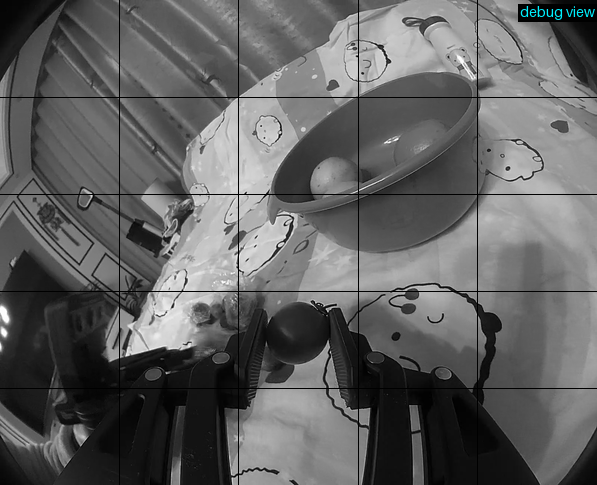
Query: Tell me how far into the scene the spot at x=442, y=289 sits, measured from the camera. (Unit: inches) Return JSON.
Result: {"result_in": 4.7}
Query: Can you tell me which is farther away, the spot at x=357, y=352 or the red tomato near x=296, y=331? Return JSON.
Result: {"result": "red tomato near x=296, y=331"}
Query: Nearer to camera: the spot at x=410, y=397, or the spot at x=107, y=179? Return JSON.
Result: {"result": "spot at x=410, y=397"}
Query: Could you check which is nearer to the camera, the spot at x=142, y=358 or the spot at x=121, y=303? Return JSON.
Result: {"result": "spot at x=142, y=358"}
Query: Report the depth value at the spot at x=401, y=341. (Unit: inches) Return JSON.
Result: {"result_in": 4.7}
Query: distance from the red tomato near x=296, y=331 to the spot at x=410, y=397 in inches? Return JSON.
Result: {"result_in": 2.5}
